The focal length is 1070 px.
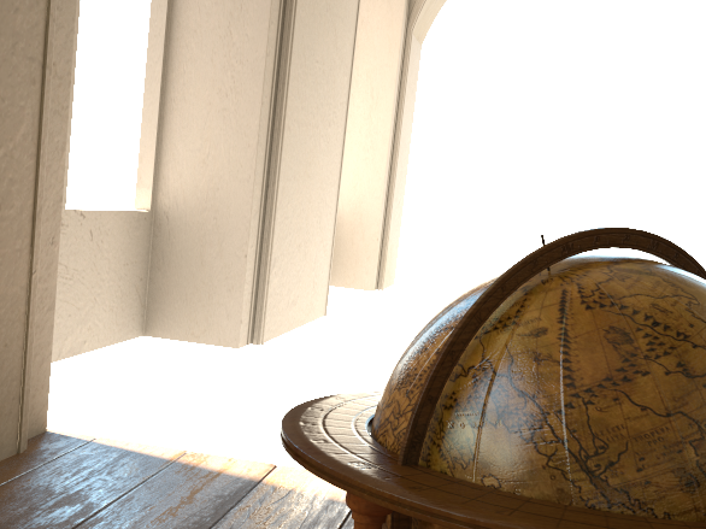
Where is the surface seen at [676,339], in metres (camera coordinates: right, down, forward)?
(0.56, 0.13, 1.85)

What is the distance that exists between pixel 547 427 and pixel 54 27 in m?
4.14

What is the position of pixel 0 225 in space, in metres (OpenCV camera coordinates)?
(-1.62, -0.18, 4.90)

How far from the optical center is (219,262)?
377 inches

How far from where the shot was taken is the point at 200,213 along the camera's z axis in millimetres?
9581

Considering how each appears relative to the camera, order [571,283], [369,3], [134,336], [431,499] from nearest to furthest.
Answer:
[431,499] → [571,283] → [134,336] → [369,3]

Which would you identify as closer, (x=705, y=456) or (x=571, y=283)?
(x=705, y=456)

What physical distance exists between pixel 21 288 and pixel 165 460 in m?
1.14

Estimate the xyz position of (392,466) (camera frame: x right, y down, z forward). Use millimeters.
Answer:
(69, 356, 1862)

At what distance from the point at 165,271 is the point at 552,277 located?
7926 mm

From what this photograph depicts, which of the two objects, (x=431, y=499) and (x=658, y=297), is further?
(x=658, y=297)

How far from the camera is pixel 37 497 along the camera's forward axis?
4606 mm

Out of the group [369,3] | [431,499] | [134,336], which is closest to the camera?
[431,499]

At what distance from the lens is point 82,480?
4938mm

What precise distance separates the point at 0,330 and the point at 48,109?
3.66ft

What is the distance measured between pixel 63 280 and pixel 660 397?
6.70 metres

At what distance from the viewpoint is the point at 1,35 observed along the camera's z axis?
475 centimetres

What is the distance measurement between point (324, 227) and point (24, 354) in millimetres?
7295

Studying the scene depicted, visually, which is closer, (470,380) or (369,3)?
(470,380)

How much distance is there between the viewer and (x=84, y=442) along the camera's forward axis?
5.64m

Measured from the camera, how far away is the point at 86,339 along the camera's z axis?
8.45 metres

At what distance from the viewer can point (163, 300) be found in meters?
9.68

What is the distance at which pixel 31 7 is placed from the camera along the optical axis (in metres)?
5.00
